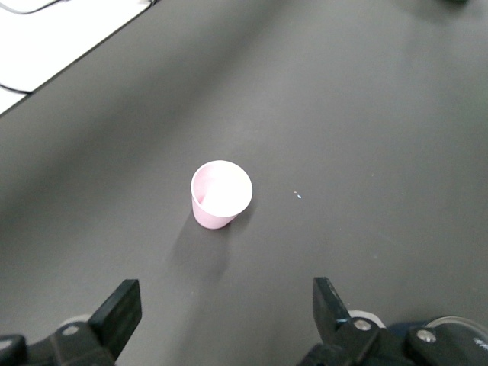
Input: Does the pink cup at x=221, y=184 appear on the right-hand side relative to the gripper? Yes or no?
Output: No
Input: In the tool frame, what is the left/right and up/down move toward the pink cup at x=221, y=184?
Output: It's 2.5 cm to the left and 4.2 cm up.
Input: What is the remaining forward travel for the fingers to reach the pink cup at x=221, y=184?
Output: About 25.2 cm along the axis.
